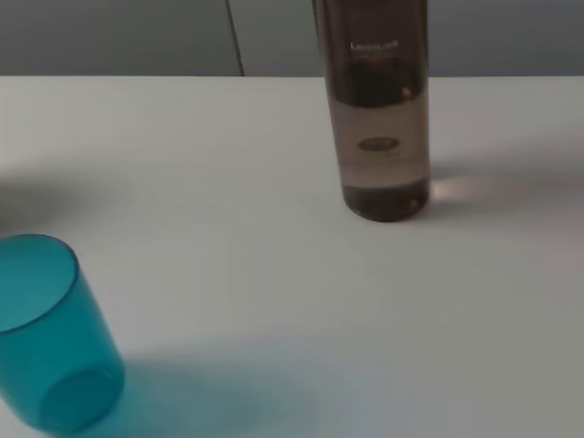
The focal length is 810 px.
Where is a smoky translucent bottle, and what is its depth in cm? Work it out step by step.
Pixel: (370, 99)
Edges: (328, 97), (427, 95)
Size in pixels = √((427 - 328)² + (97 - 95)²) = 99 px
Actual size ≈ 6.2 cm
Depth = focal length × actual size / size in pixels = 810 × 6.2 / 99 = 50.7 cm
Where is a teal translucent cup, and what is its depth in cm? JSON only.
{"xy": [31, 331], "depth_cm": 38.2}
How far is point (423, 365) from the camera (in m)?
0.470
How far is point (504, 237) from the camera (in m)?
0.539
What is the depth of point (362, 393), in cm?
45.9
